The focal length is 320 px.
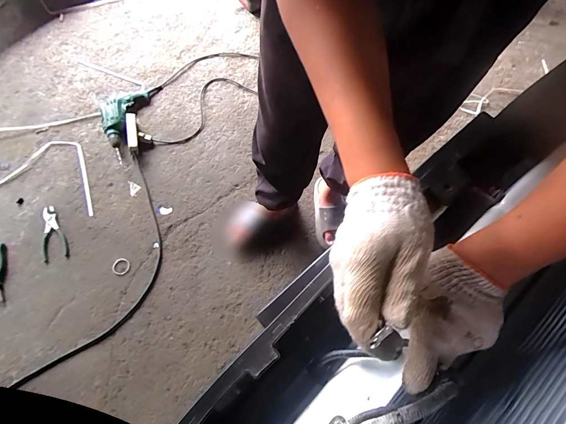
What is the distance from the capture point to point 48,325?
1.05 m

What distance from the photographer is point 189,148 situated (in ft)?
4.08

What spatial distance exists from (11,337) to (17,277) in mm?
185

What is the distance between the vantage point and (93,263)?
1.11 m

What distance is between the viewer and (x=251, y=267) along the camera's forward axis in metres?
1.07

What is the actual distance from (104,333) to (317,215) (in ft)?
2.52

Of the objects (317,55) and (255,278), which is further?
(255,278)

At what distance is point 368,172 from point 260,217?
87.8cm

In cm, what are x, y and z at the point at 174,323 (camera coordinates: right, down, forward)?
(-33.7, 35.2, 102.9)

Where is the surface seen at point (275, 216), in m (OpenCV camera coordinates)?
(-0.023, 0.017, 1.137)

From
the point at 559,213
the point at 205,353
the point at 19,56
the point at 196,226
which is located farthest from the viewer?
the point at 19,56

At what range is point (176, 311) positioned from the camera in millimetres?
1040

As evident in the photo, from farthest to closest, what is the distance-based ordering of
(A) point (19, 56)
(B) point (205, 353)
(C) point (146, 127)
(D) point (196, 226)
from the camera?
(A) point (19, 56) → (C) point (146, 127) → (D) point (196, 226) → (B) point (205, 353)

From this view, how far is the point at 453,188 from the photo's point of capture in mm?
393

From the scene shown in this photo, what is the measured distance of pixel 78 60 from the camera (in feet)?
4.60

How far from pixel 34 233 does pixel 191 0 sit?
1150 mm

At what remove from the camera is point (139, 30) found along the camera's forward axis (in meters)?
1.41

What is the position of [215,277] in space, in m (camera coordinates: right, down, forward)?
(-0.219, 0.215, 1.072)

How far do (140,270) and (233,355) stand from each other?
1.356 ft

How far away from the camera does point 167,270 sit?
1.08 metres

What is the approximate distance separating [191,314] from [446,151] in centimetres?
89.5

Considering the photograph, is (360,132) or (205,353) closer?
(360,132)

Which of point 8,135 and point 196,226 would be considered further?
point 8,135
